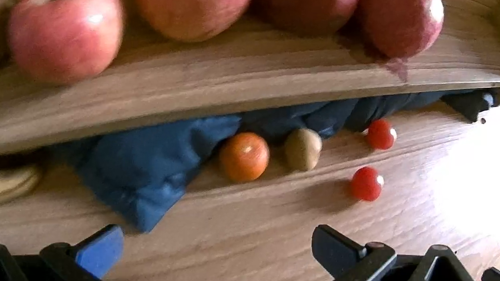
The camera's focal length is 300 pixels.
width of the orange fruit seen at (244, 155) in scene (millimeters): 34
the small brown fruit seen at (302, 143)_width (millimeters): 26
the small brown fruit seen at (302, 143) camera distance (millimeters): 196
